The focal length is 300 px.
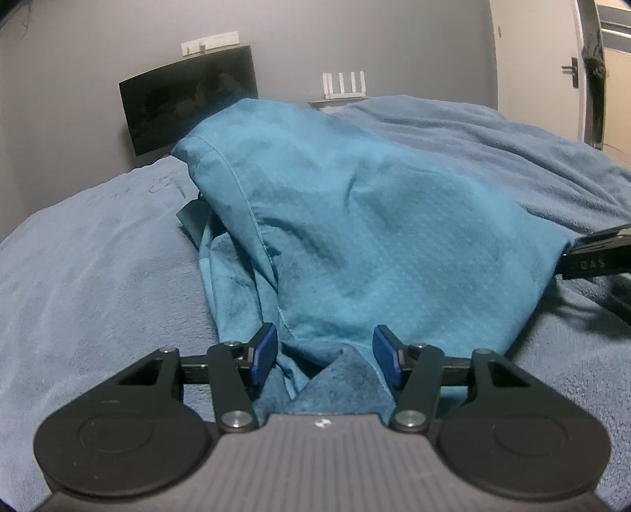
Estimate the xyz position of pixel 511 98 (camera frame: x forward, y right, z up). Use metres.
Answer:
(1.705, 1.513, 1.329)

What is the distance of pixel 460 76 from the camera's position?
1684 mm

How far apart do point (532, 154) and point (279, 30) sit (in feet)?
5.267

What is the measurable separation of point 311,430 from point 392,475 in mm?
21

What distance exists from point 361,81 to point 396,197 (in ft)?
5.858

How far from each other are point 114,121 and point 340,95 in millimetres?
1385

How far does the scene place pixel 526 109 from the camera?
1613 mm

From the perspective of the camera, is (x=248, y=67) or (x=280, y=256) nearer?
(x=280, y=256)

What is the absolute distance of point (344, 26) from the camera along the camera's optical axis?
1359 millimetres

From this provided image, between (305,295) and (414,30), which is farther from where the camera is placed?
(414,30)

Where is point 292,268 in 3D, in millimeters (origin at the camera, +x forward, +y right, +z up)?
(157, -16, -2)

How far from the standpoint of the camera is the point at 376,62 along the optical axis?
152.0cm

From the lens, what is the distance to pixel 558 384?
11.4 centimetres

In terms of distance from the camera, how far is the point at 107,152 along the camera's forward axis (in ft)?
4.422

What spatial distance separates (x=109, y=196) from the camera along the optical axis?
1.734 feet

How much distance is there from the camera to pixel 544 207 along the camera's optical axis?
0.847 feet

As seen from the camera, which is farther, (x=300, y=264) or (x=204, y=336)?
(x=204, y=336)
